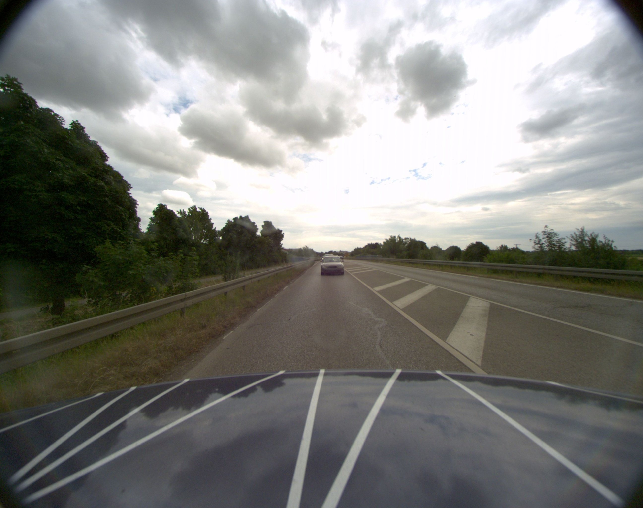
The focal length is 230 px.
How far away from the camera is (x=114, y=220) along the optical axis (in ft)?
26.8

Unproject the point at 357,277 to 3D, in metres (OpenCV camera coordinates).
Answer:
(2.39, 1.44, 15.57)

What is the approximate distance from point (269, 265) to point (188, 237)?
12.9 meters

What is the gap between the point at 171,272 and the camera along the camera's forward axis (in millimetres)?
7673

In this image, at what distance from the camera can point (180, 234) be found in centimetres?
2111

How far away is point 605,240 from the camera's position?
11.2 m

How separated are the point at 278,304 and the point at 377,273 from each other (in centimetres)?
1166

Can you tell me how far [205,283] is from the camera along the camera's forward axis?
18.8 meters

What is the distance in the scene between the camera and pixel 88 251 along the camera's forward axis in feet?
23.8

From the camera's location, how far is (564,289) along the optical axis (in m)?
8.46

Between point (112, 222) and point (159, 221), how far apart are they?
47.5 ft

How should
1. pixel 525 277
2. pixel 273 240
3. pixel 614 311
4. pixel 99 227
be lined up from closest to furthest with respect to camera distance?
pixel 614 311 → pixel 99 227 → pixel 525 277 → pixel 273 240

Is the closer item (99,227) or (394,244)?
(99,227)

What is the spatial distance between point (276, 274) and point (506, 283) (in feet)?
38.3

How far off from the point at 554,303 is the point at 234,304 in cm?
950

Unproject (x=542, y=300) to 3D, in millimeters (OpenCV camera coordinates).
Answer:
(6941, 1383, 7138)

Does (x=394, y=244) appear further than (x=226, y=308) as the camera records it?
Yes

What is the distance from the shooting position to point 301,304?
755cm

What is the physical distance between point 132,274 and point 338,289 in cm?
747

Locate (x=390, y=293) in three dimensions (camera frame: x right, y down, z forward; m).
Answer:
(2.73, 1.49, 9.15)

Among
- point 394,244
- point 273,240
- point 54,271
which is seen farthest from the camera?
point 394,244

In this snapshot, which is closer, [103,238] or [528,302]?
[528,302]

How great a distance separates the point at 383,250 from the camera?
4413 cm
